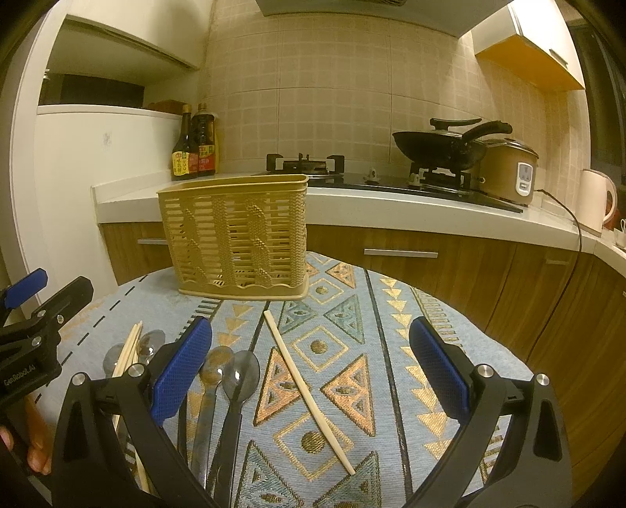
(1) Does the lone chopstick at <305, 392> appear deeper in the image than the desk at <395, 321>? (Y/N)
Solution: N
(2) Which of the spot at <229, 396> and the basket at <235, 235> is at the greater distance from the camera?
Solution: the basket at <235, 235>
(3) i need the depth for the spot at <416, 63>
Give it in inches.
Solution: 27.7 in
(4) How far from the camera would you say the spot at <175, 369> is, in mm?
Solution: 72 mm
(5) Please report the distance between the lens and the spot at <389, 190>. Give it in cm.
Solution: 44.8 cm
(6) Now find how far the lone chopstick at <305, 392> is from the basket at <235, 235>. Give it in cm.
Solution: 17.9 cm
